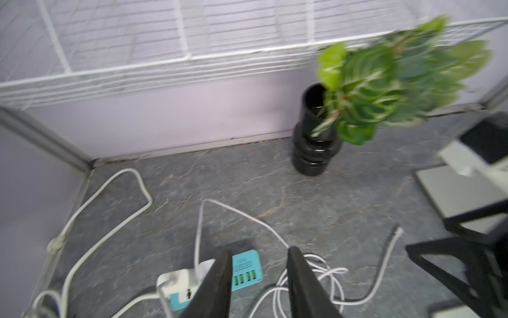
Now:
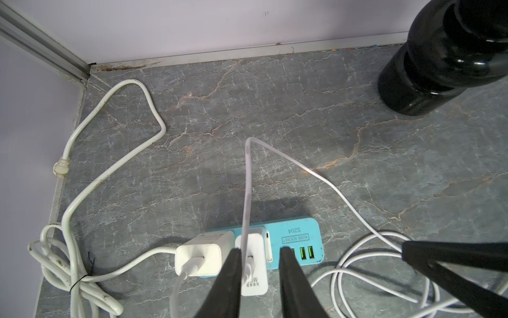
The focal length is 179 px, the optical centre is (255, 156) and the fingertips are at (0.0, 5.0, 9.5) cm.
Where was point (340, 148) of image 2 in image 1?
[273, 201]
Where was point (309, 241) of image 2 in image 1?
[252, 267]
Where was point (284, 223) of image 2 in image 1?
[235, 256]
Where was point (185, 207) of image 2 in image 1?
[163, 259]
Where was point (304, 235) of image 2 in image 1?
[248, 263]
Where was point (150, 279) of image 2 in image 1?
out of view
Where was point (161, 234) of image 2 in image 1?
[142, 285]
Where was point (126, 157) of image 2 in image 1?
[118, 226]
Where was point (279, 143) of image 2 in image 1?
[234, 202]
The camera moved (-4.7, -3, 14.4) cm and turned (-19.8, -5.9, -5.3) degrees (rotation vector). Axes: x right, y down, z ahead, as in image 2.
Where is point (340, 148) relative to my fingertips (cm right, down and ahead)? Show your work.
Match in image 1: (273, 201)
Lens distortion: small
Without the rotation = (273, 201) rotated by (19.8, 5.9, 5.3) degrees = (290, 141)
Disparity in x = 290 - 340 = -50 px
Pixels from centre = 290 - 255 = 35 px
Depth = (focal length · move right - pixels from centre · move ahead) / disparity = (179 · (-4.7) - 35 · 14.4) / (-50) = (-841.3 - 504) / (-50) = -1345.3 / (-50) = 26.9 cm
Right of the camera = (x - centre x) · depth / focal length = (340 - 255) · 26.9 / 179 = 12.8 cm
Down from the camera = (y - centre y) · depth / focal length = (148 - 156) · 26.9 / 179 = -1.2 cm
Offset = (right, down, depth) - fingertips = (12.8, -1.2, 26.9) - (0.0, 5.0, 9.5) = (12.8, -6.2, 17.4) cm
Would the fingertips close on that exact spot? no
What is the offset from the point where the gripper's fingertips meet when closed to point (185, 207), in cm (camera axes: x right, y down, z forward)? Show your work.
Match in image 1: (163, 259)
Lens distortion: small, but non-square pixels can throw off triangulation
Depth ≈ 27.6 cm
Right of the camera ≈ -10.9 cm
Down from the camera ≈ 7.3 cm
Offset = (right, down, depth) - fingertips = (-10.9, 7.3, 27.6) - (0.0, 5.0, 9.5) = (-10.9, 2.3, 18.1) cm
Would the fingertips close on that exact spot? no
